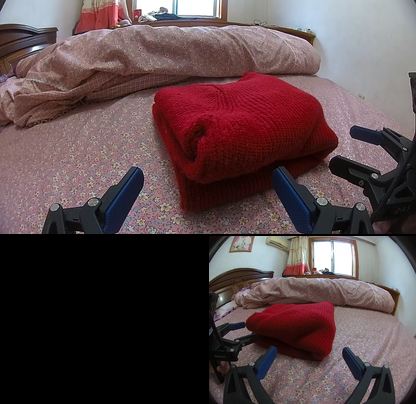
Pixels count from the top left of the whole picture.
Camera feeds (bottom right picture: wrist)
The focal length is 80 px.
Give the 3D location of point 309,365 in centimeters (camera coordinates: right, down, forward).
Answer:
(0.2, 8.3, 14.7)

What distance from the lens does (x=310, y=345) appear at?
13.6 cm

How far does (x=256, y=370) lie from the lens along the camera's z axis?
55 mm

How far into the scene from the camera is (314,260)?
2.02 m

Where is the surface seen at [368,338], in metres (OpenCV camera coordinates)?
(0.193, 0.046, 0.201)

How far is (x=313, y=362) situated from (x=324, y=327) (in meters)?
0.08

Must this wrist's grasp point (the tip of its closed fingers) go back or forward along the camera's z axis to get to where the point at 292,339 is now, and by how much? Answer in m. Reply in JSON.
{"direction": "forward", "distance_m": 0.021}

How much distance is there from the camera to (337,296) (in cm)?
40.7

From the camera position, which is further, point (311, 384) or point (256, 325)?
point (256, 325)

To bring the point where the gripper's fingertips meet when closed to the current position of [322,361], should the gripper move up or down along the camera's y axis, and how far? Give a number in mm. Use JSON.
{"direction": "down", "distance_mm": 42}

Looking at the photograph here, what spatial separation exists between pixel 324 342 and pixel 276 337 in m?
0.10

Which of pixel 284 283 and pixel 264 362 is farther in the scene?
pixel 284 283

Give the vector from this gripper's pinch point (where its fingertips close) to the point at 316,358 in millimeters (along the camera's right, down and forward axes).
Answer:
(13, 30, 16)

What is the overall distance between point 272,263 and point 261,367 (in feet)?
7.85

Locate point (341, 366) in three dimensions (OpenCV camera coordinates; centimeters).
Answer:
(6.6, 8.7, 13.5)

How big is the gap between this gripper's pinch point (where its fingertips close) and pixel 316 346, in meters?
0.01

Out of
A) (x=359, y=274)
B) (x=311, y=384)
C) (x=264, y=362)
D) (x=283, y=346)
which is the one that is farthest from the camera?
(x=359, y=274)

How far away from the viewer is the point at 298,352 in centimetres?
16.1

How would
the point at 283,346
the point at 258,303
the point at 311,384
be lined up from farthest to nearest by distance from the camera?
the point at 258,303 > the point at 283,346 > the point at 311,384

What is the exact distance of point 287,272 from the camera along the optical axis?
78.80 inches

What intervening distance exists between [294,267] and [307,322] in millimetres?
2558

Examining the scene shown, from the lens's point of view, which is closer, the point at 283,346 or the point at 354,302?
the point at 283,346

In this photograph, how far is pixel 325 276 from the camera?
180.9 centimetres

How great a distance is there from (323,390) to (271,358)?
0.325 feet

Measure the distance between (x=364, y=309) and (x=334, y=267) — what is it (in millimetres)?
2343

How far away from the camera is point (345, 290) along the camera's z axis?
0.40 metres

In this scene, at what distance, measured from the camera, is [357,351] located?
164 mm
